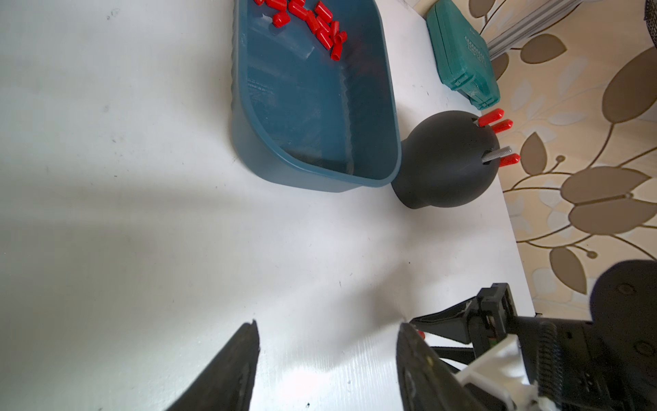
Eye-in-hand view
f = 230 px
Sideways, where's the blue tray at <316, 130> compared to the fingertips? left 0.014 m
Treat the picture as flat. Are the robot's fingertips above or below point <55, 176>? below
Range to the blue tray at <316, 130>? 0.259 m
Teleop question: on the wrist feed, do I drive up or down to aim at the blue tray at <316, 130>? up
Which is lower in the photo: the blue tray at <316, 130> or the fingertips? the fingertips
